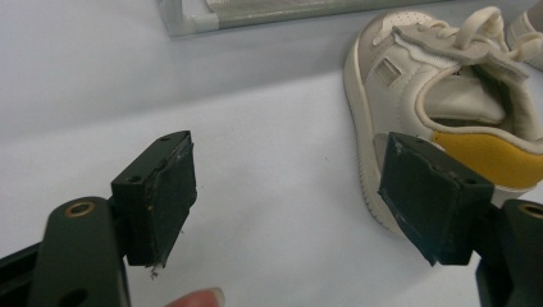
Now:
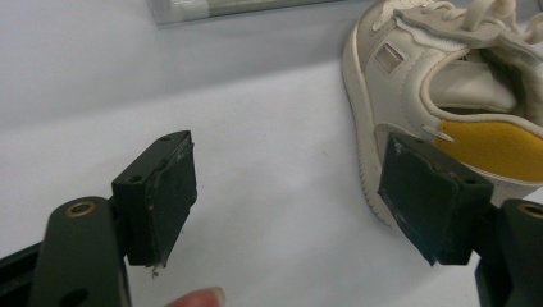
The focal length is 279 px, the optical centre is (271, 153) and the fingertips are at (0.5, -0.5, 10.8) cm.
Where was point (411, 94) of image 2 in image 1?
[407, 107]
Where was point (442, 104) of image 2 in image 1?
[437, 115]
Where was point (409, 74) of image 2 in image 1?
[405, 88]
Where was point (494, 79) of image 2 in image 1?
[485, 93]
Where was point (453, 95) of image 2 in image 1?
[447, 107]
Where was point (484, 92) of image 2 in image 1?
[475, 105]
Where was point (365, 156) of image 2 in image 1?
[365, 163]
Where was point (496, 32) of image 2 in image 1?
[485, 51]
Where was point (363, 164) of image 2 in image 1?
[363, 170]
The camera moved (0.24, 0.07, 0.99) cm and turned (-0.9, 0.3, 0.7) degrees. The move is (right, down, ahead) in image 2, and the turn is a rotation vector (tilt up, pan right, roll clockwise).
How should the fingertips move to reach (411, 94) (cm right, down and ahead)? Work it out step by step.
Match in image 1: (407, 107)
Lens distortion: small
Without the rotation = (407, 107) rotated by (0.9, -0.3, -0.7) degrees = (405, 101)
Shift in y = 101 - 94 = 7 px, too small to triangulate
Depth by eye ~ 11.2 cm
Right of the camera = (x - centre x) * depth / focal length = (411 - 271) * 11.2 / 279 = 5.6 cm
Down from the camera = (y - centre y) * depth / focal length = (94 - 153) * 11.2 / 279 = -2.4 cm
From the fingertips = (right, down, depth) - fingertips = (5.6, -2.4, 11.2) - (0.5, -0.5, 10.8) = (5.1, -1.9, 0.4) cm
Between the fingers? no
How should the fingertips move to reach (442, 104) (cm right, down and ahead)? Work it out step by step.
Match in image 1: (437, 115)
Lens distortion: small
Without the rotation = (437, 115) rotated by (0.9, -0.3, -0.7) degrees = (435, 109)
Shift in x = 435 - 442 = -7 px, too small to triangulate
Depth by eye ~ 12.9 cm
Right of the camera = (x - centre x) * depth / focal length = (442 - 271) * 12.9 / 279 = 7.9 cm
Down from the camera = (y - centre y) * depth / focal length = (104 - 153) * 12.9 / 279 = -2.3 cm
From the fingertips = (right, down, depth) - fingertips = (7.9, -2.3, 12.9) - (0.5, -0.5, 10.8) = (7.4, -1.8, 2.1) cm
Between the fingers? no
